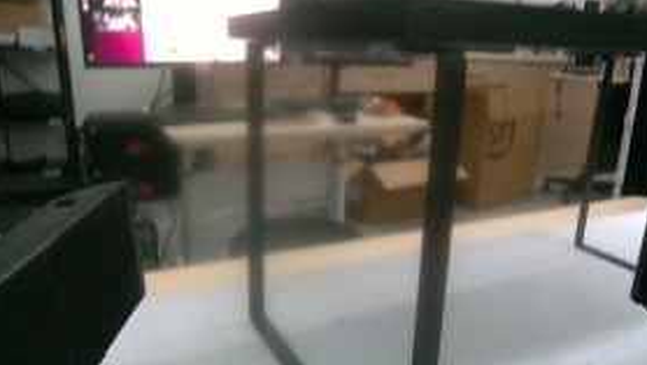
Measured point to point, the spot at 80,147 and the black tabletop near 492,17 are 2.83 m apart.
Measured point to point, the spot at 26,196 and the spot at 122,166 are 0.44 m apart.
Measured point to point, the spot at 29,38 and the spot at 215,294 are 2.55 m apart.
Measured point to point, the spot at 261,66 and the spot at 26,101 are 2.58 m apart.
